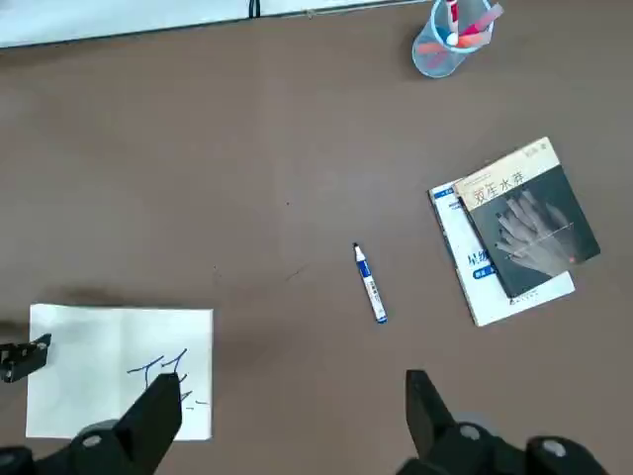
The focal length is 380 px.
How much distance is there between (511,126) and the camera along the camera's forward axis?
63.2cm

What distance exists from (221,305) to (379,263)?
0.266 meters

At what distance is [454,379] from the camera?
631mm

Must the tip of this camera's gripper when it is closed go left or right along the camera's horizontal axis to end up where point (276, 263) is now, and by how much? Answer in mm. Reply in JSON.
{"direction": "left", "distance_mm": 58}

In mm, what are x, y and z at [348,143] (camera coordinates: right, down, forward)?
(50, -155, 625)

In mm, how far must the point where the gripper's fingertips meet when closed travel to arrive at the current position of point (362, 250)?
479

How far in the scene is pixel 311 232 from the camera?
62.4 centimetres

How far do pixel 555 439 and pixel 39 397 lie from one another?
0.751 m

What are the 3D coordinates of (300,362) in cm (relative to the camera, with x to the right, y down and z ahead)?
(-2.9, 20.2, 62.5)

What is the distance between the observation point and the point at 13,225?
61.2 centimetres

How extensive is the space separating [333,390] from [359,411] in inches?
2.16

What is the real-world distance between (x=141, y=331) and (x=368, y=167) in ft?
1.478

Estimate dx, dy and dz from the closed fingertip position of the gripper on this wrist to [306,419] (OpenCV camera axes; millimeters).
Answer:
(-10, 240, 470)

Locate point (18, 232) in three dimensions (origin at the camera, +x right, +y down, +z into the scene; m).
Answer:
(-0.483, -0.012, 0.612)

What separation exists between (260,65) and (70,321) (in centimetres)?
51.3

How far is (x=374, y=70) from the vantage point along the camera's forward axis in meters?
0.625

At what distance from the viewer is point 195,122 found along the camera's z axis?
61.8 cm

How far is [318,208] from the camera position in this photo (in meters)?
0.624

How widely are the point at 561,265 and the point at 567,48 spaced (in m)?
0.361

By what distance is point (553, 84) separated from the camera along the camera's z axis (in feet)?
2.078

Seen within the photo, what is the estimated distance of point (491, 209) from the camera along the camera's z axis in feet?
1.976

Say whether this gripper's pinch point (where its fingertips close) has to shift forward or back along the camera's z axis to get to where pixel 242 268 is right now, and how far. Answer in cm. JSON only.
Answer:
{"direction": "forward", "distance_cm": 46.6}
